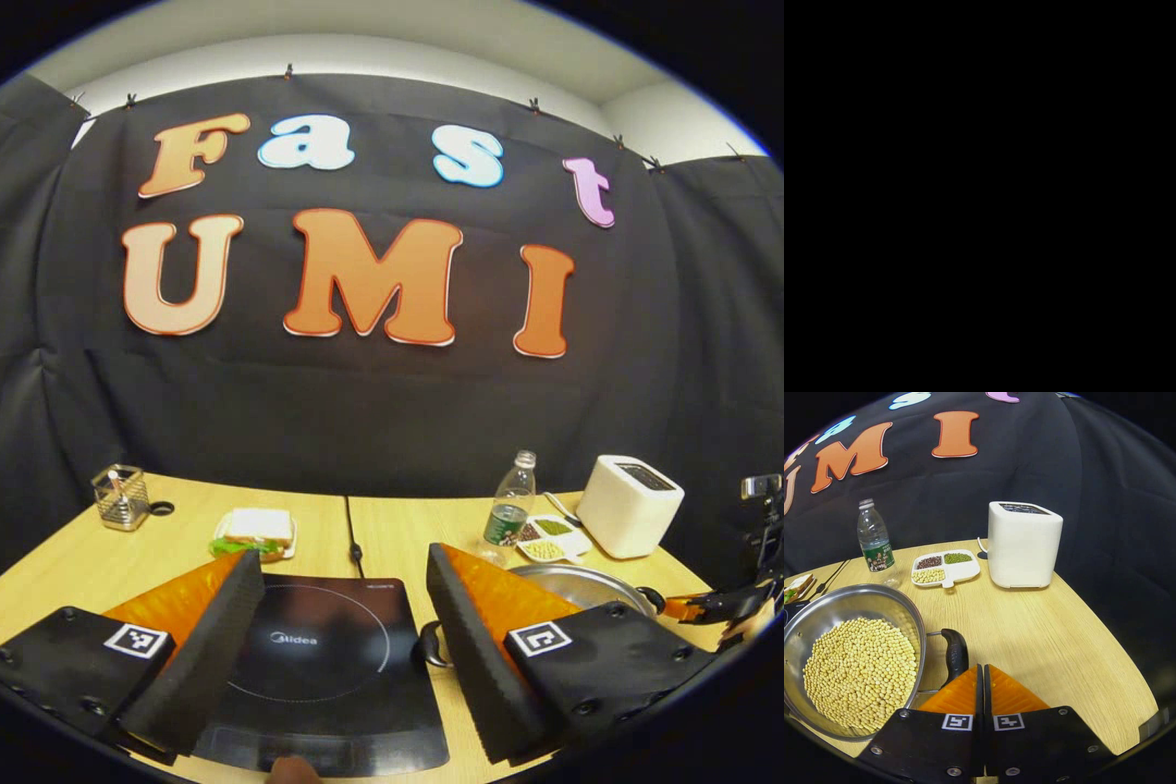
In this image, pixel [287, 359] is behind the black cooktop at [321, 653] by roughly 50.8 cm.
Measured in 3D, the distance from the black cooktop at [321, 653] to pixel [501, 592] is 29.7 cm.
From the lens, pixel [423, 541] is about 59.9 cm away.
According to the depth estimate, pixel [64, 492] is 56.2 cm from the camera.
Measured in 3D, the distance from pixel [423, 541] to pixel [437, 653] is 33.8 cm.
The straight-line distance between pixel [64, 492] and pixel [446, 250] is 120.5 cm.
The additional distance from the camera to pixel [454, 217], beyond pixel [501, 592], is 66.5 cm.
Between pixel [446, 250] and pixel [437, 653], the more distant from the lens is pixel [446, 250].
